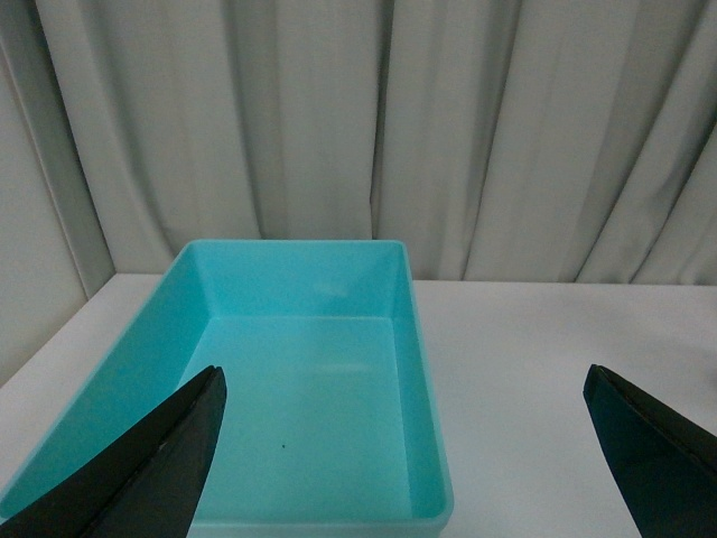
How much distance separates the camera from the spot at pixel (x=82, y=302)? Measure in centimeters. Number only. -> 56
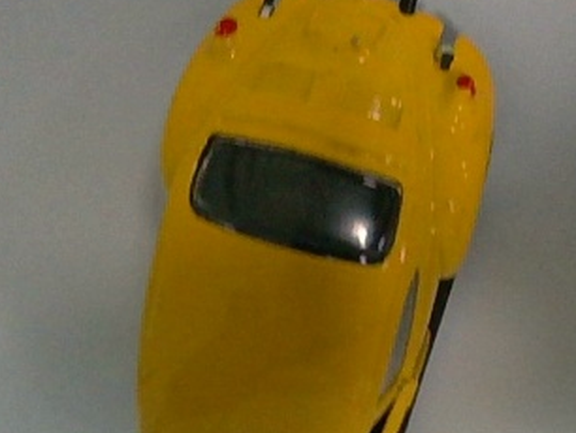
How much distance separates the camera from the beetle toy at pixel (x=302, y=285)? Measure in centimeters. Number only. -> 9
